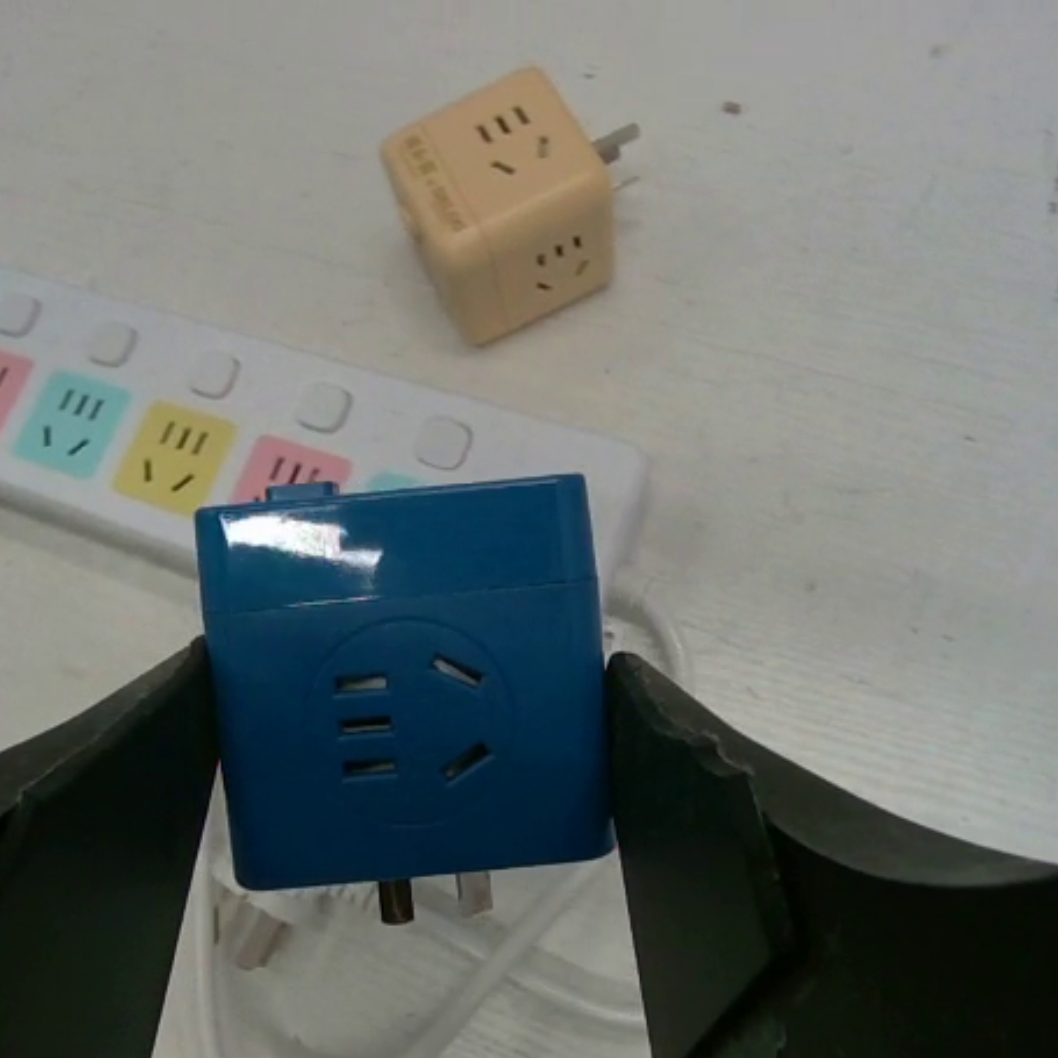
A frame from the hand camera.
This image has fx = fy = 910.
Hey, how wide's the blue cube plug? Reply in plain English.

About 56 mm.

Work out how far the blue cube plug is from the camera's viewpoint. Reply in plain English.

Approximately 133 mm.

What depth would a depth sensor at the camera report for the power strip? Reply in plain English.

Around 306 mm.

